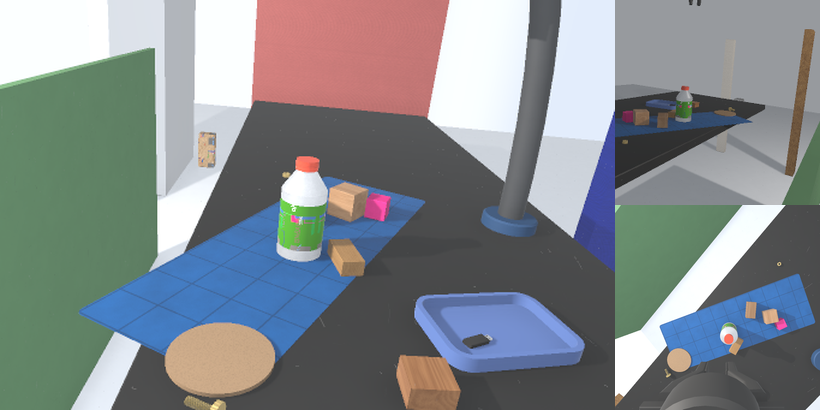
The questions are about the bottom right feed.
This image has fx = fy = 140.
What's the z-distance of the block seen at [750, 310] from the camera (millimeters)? 528 mm.
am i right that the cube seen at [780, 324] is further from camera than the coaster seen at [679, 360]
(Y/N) N.
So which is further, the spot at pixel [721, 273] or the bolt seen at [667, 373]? The spot at pixel [721, 273].
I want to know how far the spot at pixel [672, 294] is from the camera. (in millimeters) 1281 mm.
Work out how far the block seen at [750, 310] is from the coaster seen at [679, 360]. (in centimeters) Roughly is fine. 37 cm.
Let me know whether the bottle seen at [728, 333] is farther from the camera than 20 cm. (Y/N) Y.
